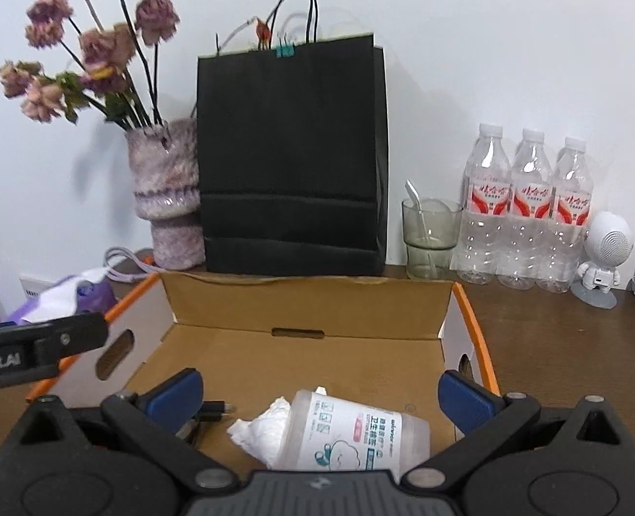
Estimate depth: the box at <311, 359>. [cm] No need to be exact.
35 cm
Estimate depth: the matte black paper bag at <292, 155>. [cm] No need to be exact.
44 cm
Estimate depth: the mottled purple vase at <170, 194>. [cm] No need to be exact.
51 cm
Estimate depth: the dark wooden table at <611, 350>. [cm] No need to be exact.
32 cm
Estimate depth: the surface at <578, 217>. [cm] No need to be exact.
40 cm
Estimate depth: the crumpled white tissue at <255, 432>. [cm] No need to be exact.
22 cm
